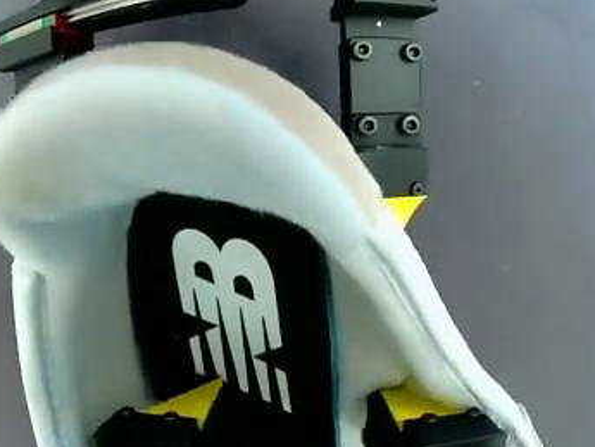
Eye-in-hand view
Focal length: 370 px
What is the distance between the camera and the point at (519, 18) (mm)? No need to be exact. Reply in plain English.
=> I'd estimate 183 millimetres.
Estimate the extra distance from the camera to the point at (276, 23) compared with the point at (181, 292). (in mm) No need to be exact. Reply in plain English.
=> It's 56 millimetres farther away.
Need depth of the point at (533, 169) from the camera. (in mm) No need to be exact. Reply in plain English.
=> I'd say 165 millimetres.
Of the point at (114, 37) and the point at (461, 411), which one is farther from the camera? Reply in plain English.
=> The point at (114, 37) lies farther out.
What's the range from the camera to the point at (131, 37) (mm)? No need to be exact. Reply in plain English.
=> Approximately 149 millimetres.
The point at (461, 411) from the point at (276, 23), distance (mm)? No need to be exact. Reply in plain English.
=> Estimated: 174 millimetres.
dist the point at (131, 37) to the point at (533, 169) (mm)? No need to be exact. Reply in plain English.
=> They're about 217 millimetres apart.
